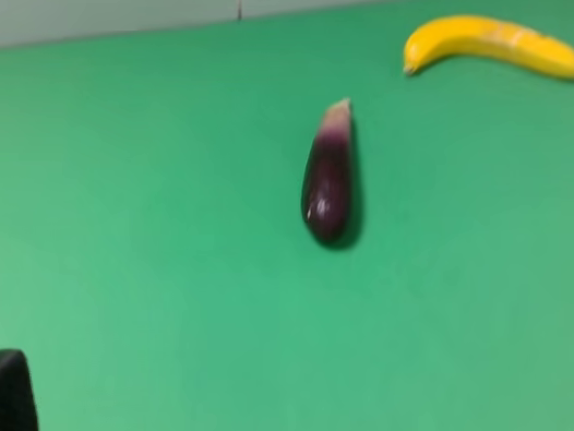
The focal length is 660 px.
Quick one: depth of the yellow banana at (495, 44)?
684 millimeters
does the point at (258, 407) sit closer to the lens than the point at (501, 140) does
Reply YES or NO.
YES
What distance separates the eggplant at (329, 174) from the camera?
551 millimeters
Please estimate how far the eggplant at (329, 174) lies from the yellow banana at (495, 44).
261 millimeters
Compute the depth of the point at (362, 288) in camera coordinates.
536 millimeters
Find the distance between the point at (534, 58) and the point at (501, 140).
105 millimeters
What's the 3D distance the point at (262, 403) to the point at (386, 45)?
408 millimeters
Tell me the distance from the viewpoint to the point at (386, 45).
707 millimeters
